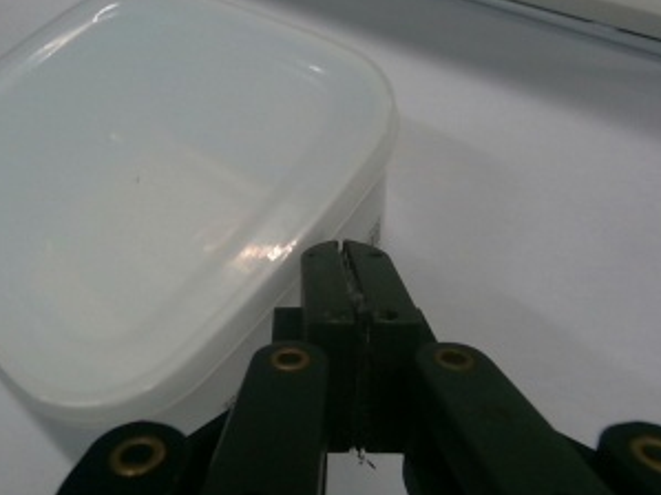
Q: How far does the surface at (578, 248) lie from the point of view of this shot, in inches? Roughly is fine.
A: Roughly 6 inches
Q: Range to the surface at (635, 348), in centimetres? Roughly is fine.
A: Roughly 15 centimetres
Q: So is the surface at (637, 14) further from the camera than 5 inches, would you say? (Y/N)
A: Y
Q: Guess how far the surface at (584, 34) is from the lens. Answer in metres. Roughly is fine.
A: Roughly 0.21 metres
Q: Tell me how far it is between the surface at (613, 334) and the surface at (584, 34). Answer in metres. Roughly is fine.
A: Roughly 0.13 metres
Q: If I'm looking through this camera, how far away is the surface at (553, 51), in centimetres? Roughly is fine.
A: Roughly 21 centimetres
